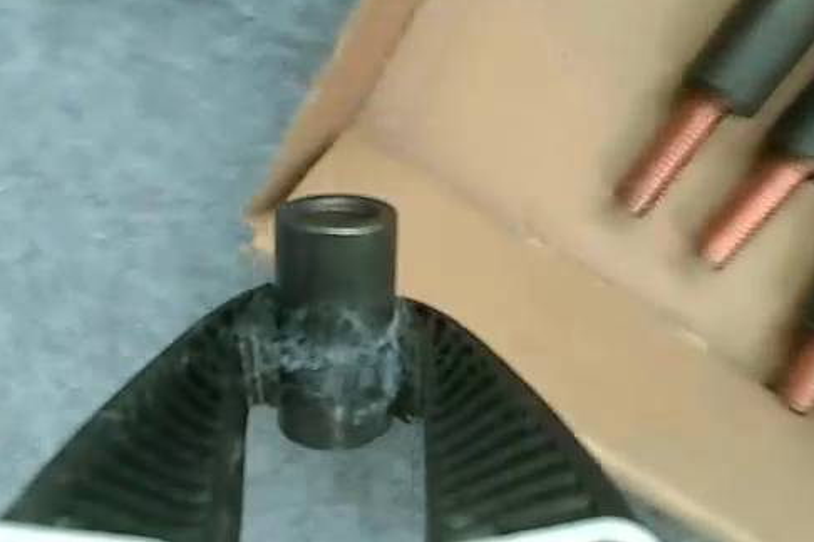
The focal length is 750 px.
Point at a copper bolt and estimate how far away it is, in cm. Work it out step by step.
Position in the image: (697, 117)
Endpoints: (624, 206), (712, 97)
Size in pixels = √((712 - 624)² + (206 - 97)²) = 140 px
Actual size ≈ 2.9 cm
Distance from the camera = focal length · actual size / size in pixels = 750 · 2.9 / 140 = 15.5 cm
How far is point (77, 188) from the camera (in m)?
0.20
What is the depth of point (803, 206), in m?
0.17
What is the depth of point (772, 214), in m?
0.17
